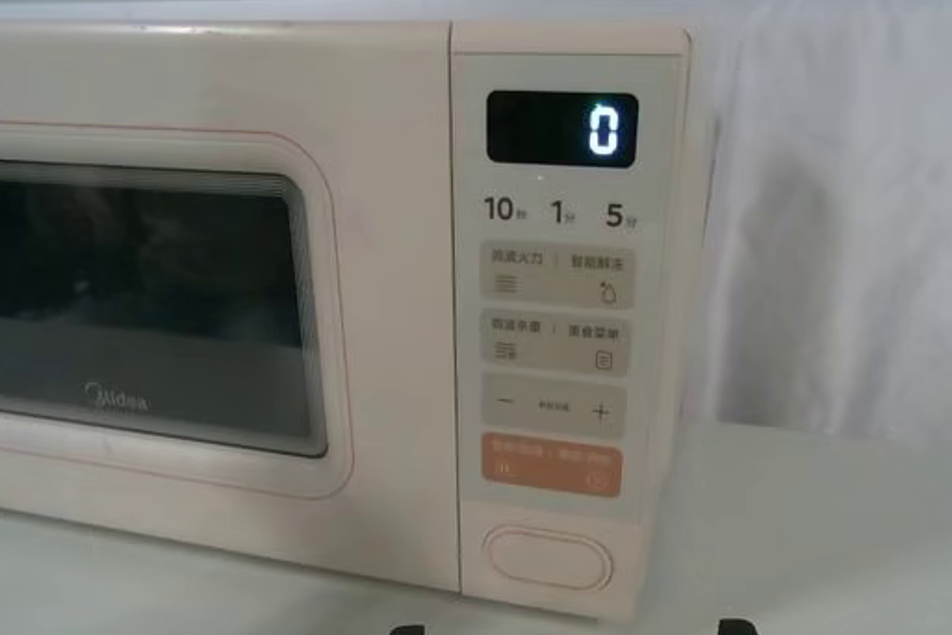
What is the maximum extent of the oval cream button? 6 cm.
Please report the distance between the lens and the oval cream button. 32 cm.
